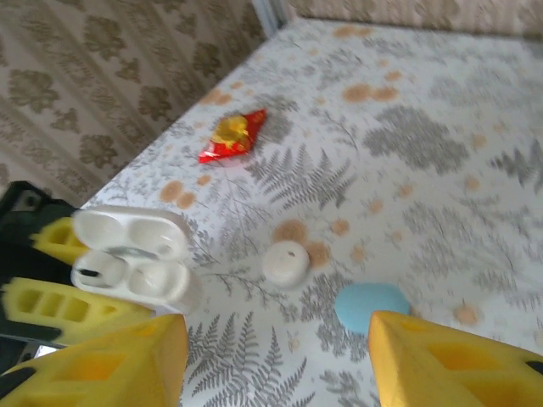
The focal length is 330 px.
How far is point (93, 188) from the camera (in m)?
0.642
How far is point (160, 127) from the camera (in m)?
0.681
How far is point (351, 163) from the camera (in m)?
0.400
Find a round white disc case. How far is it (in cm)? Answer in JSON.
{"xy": [286, 261], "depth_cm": 33.0}
